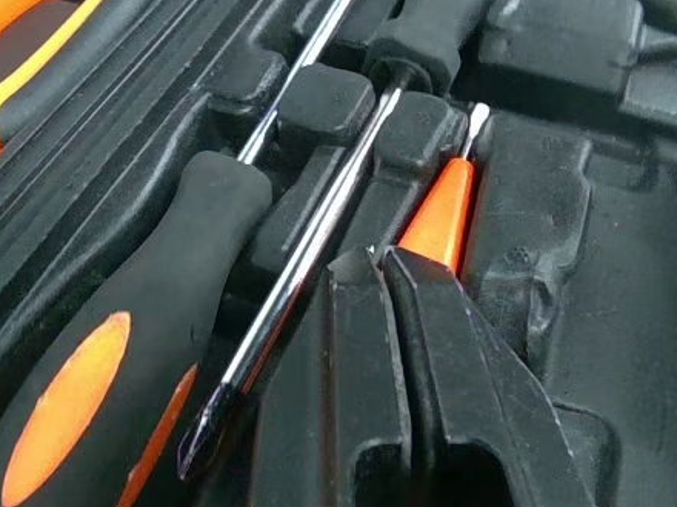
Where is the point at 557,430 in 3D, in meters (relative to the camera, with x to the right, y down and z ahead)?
(0.022, 0.018, 0.061)

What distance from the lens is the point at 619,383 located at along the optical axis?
0.108 metres

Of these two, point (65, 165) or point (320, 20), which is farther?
point (320, 20)

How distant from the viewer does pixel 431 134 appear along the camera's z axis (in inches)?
4.61

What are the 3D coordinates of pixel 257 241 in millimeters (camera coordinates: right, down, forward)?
(-15, -2, 109)

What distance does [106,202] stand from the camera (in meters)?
0.104

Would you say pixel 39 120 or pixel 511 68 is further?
pixel 511 68

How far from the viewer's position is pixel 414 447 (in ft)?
0.200

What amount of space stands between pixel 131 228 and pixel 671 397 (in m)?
0.099

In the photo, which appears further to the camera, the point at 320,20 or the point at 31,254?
the point at 320,20

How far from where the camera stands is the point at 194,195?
0.107 m

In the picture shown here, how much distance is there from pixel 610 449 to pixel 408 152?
62 millimetres

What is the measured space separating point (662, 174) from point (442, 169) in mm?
51

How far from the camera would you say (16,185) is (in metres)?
0.100

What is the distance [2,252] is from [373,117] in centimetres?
7.2

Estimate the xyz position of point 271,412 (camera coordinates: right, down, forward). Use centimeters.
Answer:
(-0.7, 1.6, 6.3)

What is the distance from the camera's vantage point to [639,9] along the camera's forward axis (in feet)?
0.458

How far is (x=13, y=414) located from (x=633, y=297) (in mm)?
109

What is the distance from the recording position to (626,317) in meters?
0.115

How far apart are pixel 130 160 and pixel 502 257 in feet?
0.225

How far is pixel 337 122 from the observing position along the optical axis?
118mm
